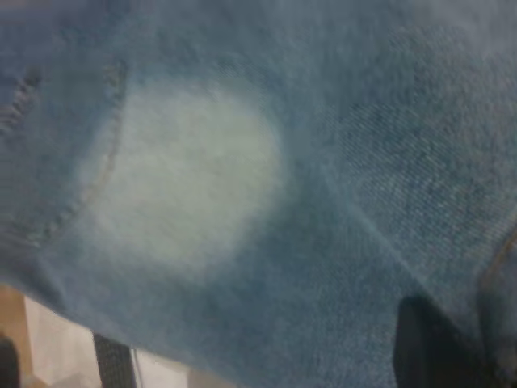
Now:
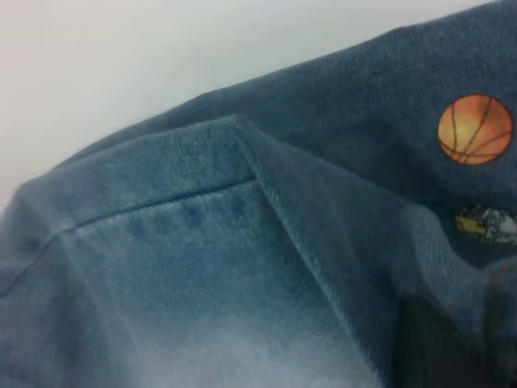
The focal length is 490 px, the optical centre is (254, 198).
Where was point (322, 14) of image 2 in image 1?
out of view
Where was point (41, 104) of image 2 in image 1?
out of view
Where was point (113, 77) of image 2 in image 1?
out of view
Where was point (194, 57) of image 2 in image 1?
out of view
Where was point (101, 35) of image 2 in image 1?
out of view
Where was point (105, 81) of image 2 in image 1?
out of view
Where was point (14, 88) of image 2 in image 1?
out of view
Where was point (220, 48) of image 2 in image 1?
out of view
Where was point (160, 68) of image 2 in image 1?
out of view
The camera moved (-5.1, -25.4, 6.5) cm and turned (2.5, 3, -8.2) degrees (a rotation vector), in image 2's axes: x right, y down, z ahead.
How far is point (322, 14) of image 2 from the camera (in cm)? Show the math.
Same point in image 1: out of view, so can't triangulate
Estimated depth ≈ 26.1 cm
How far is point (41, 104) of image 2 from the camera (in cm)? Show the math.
Same point in image 1: out of view, so can't triangulate
Estimated depth ≈ 42.9 cm
